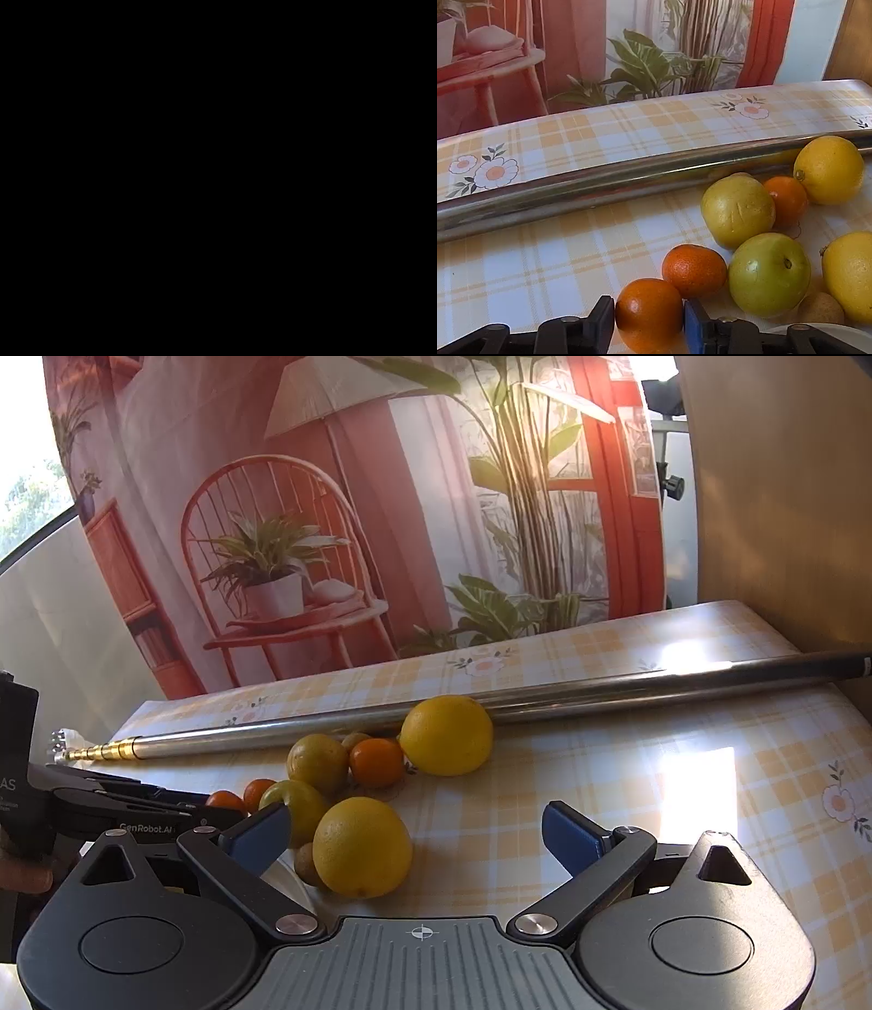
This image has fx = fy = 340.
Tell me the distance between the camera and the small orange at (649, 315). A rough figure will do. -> Roughly 135 mm.
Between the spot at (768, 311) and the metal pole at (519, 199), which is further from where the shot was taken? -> The metal pole at (519, 199).
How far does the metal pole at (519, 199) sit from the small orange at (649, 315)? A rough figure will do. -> Roughly 118 mm.
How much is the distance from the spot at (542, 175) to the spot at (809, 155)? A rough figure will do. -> Roughly 205 mm.
